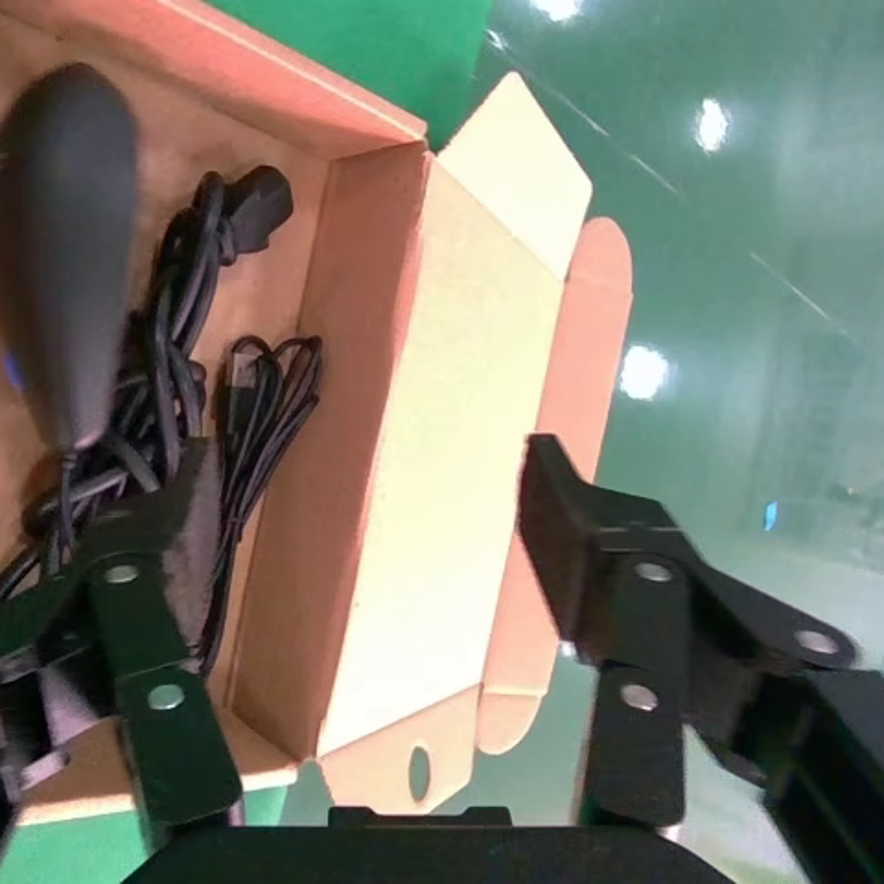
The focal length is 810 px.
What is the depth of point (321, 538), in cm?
30.9
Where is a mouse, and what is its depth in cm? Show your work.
Position in the image: (69, 242)
Edges: (61, 67), (61, 450)
Span in the image = 450 − 67 = 383 px
True span ≈ 11.1 cm
Distance from the camera = focal length × true span ÷ span in the image = 810 × 11.1 ÷ 383 = 23.5 cm
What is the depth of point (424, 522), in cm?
35.3
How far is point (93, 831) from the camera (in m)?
0.298
